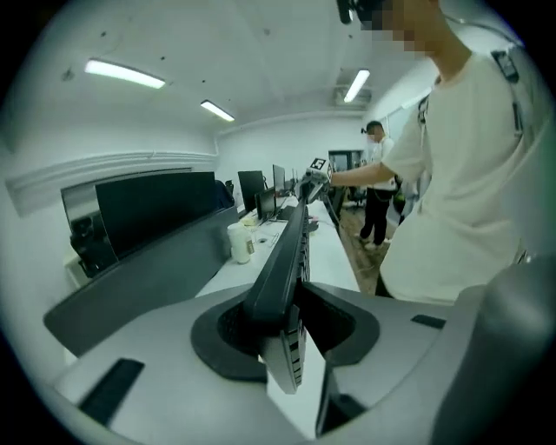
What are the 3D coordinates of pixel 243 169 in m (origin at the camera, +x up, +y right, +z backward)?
(1.670, -1.223, -4.224)

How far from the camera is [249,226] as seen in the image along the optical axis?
1.11 metres

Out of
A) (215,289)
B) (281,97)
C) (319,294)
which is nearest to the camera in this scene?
(319,294)

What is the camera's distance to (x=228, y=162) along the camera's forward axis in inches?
167.46

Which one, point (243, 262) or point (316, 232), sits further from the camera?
point (316, 232)

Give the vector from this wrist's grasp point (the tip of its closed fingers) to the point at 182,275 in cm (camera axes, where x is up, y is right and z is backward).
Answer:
(-14.0, -33.5, -25.1)

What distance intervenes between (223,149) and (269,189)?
157.51 inches

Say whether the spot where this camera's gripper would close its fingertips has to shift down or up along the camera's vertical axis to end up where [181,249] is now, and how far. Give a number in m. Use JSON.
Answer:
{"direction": "down", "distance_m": 0.050}

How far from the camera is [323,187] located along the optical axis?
470mm

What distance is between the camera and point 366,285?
51.53 inches

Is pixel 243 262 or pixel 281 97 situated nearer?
pixel 243 262

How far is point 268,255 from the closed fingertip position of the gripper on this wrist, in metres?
0.58

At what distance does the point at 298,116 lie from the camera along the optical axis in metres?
3.46

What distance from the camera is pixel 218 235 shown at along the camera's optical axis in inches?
22.23

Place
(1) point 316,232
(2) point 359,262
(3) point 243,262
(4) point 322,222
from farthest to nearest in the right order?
(2) point 359,262 > (4) point 322,222 > (1) point 316,232 > (3) point 243,262

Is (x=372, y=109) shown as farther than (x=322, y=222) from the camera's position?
Yes

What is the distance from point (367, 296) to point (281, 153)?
14.377ft

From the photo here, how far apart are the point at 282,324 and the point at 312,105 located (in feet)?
15.73

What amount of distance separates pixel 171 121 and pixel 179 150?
82.8 centimetres

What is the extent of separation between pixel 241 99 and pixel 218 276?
14.584 feet

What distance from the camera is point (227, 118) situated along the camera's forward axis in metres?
2.97

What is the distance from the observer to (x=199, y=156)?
345.9 centimetres

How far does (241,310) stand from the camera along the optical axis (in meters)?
0.07

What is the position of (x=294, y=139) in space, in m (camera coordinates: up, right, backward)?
(2.465, 0.443, -3.749)

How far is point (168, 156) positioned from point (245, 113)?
9.170ft

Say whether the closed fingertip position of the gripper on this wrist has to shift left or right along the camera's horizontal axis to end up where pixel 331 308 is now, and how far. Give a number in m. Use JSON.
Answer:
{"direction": "right", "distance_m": 0.024}

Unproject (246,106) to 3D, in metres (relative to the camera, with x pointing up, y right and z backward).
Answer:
(3.483, -1.044, -3.307)
